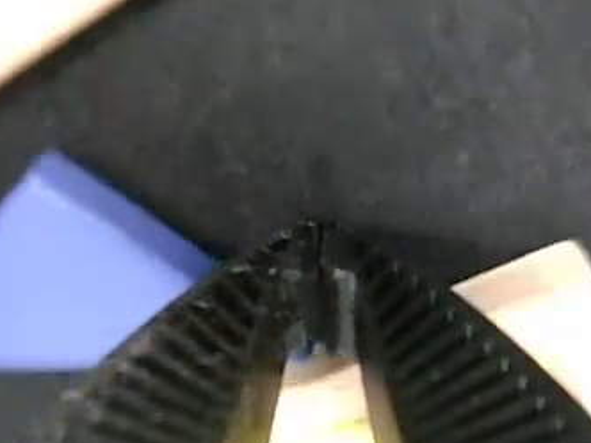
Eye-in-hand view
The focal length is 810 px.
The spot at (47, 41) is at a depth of 107 millimeters.
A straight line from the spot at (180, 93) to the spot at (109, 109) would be 11 millimeters long.
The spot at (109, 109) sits 115 millimeters from the camera.
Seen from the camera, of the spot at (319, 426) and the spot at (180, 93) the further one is the spot at (319, 426).
